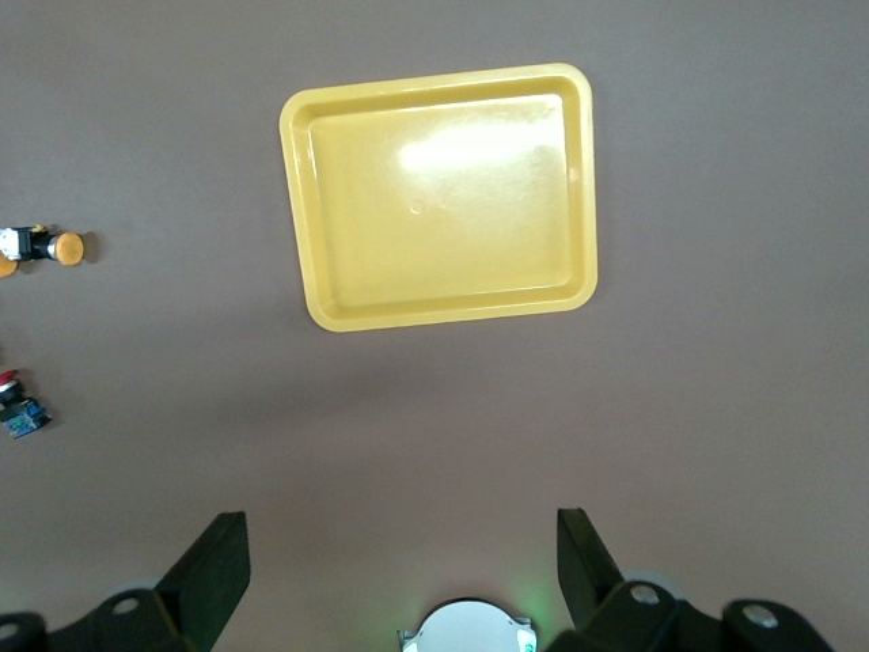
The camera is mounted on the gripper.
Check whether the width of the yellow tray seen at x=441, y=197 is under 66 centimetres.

yes

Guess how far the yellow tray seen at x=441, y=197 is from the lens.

Approximately 59.9 centimetres.

